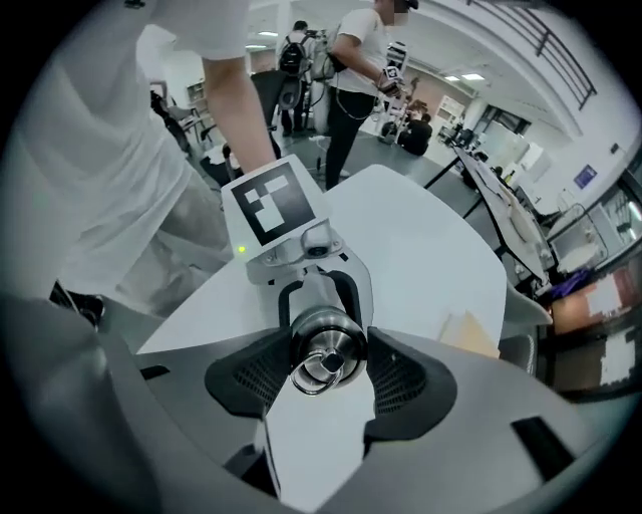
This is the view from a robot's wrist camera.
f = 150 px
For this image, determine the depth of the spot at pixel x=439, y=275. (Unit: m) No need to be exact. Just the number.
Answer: 0.28
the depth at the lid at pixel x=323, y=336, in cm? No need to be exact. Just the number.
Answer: 10
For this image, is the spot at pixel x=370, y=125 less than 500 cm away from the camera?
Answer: Yes
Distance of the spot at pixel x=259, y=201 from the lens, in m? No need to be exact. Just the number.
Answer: 0.10
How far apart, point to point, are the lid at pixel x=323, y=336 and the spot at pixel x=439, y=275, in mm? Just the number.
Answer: 300
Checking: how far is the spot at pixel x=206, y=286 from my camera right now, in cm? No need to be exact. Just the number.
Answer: 23
